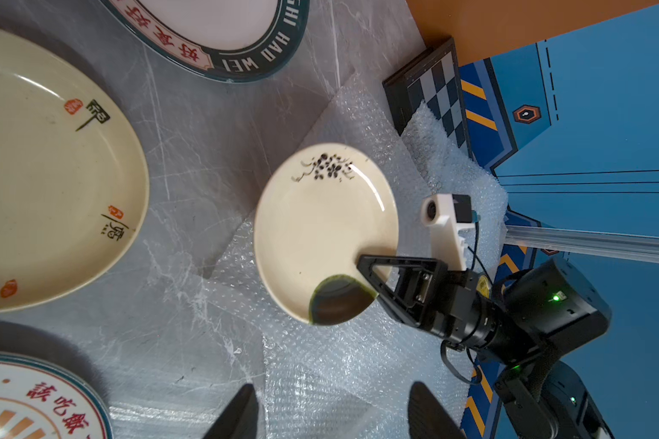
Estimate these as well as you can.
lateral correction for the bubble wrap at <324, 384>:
left
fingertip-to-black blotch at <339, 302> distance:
183 millimetres
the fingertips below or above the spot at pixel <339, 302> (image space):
below
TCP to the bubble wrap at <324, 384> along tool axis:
197 millimetres
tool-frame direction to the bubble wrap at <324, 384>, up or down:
down
